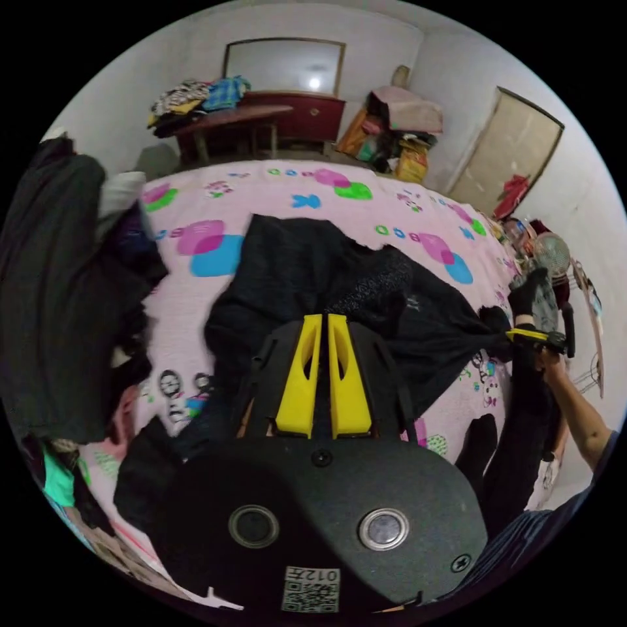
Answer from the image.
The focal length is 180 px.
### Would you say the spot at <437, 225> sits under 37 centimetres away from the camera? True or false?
False

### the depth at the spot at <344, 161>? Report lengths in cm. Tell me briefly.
Relative to the camera, the spot at <344, 161> sits at a depth of 243.2 centimetres.

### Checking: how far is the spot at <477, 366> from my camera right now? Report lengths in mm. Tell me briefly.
The camera sees the spot at <477, 366> at a depth of 409 millimetres.

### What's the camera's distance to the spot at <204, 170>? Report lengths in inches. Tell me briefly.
In camera coordinates, the spot at <204, 170> has a depth of 22.6 inches.

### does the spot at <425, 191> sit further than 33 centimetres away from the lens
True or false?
True

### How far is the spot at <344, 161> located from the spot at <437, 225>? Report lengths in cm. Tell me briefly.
The real-world distance between the spot at <344, 161> and the spot at <437, 225> is approximately 290.8 centimetres.

